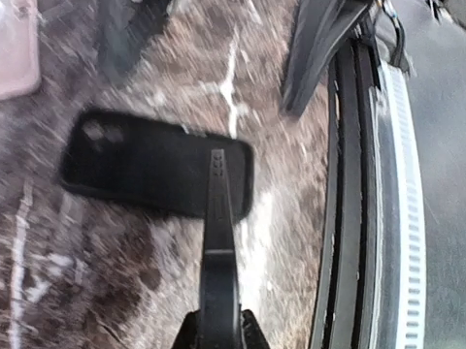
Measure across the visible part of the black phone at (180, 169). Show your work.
Real size ~ 15.4 cm
Edges: (66, 147), (252, 183)
Size in pixels = sqrt((252 - 66)**2 + (183 - 147)**2) = 189 px
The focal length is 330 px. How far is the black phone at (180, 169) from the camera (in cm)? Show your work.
Distance from the camera = focal length * real size / size in pixels = 330 * 15.4 / 189 = 26.9 cm
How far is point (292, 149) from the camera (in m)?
0.304
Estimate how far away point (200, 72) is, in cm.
32.4
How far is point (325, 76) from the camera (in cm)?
36.9
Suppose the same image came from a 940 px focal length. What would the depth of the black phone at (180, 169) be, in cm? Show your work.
Distance from the camera = focal length * real size / size in pixels = 940 * 15.4 / 189 = 76.6 cm
